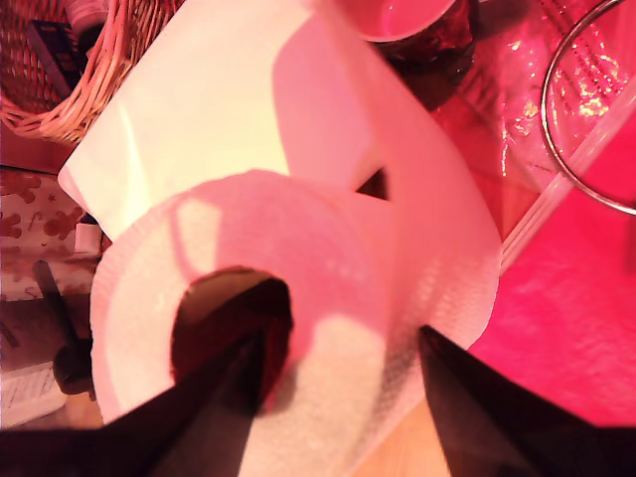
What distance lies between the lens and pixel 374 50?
25.7 centimetres

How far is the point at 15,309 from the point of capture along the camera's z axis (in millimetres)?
390

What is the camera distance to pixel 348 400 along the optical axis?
110 millimetres

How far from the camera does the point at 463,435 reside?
0.325 ft

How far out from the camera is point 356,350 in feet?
0.357

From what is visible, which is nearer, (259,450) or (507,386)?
(507,386)

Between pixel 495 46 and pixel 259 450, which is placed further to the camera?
pixel 495 46

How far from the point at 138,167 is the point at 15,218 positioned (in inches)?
5.49

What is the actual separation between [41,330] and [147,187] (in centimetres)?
19.4

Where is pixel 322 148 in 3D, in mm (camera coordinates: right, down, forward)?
(-1, -58, 272)

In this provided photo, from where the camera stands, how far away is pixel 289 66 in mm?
267

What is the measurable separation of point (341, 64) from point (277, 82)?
40 mm

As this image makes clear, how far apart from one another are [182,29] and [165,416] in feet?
0.831

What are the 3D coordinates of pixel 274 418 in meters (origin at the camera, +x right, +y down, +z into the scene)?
(-0.013, 0.045, 0.117)

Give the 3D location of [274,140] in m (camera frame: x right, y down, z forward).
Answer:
(-0.031, -0.065, 0.281)

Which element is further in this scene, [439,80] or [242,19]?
[439,80]

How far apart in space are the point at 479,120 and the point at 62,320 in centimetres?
33.9

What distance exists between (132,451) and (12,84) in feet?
1.237

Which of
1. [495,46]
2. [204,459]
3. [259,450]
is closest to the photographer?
[204,459]

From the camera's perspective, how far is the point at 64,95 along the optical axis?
36.5 cm

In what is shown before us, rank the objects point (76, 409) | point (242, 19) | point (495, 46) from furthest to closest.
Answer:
point (76, 409) → point (495, 46) → point (242, 19)

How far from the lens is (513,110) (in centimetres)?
28.8

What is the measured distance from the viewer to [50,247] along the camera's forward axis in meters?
0.397
